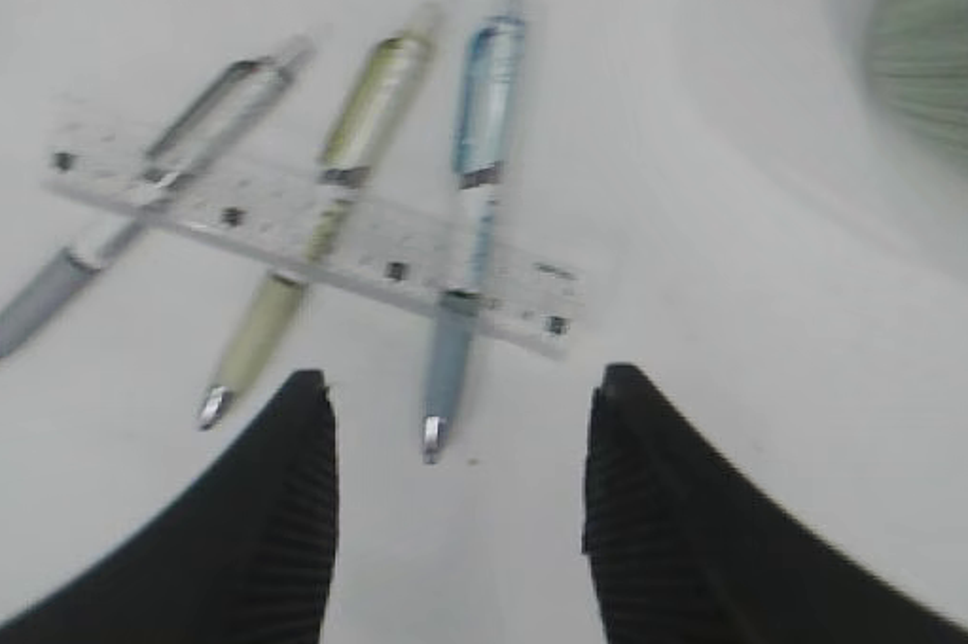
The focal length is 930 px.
After the wrist spins the camera half a turn around its viewing axis, where would the grey pen at [250, 84] be relative to the blue pen at [495, 50]: left or right? Answer: right
Asked which side of the blue pen at [495, 50] the ruler at [250, 207] is on, which answer would be the truth, left or right? Answer: left
Suppose the planner flips the frame vertically. Which side, right or left, holds the grey pen at [250, 84]? Answer: left
